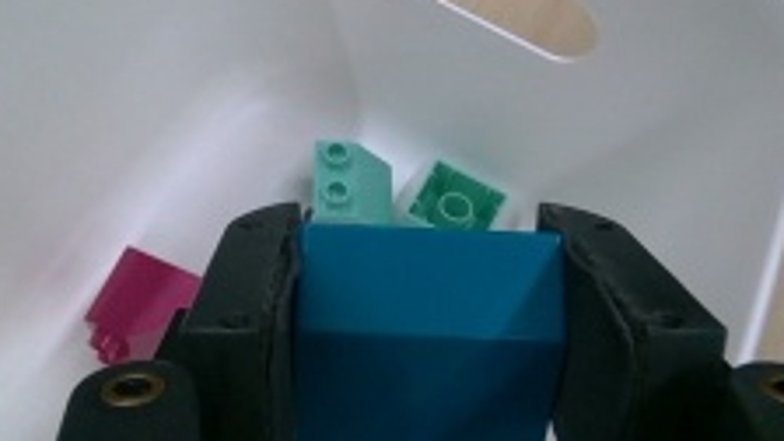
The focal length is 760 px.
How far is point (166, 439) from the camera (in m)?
0.062
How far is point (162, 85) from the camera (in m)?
0.273
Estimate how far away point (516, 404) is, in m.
0.092
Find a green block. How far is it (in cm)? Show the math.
Pixel: (456, 204)
Edges: (420, 186), (492, 222)
Size in the image = √((492 − 420)² + (222 − 186)²) = 80 px
Physical size ≈ 3.1 cm
Distance = focal length × physical size / size in the image = 760 × 3.1 / 80 = 29.4 cm
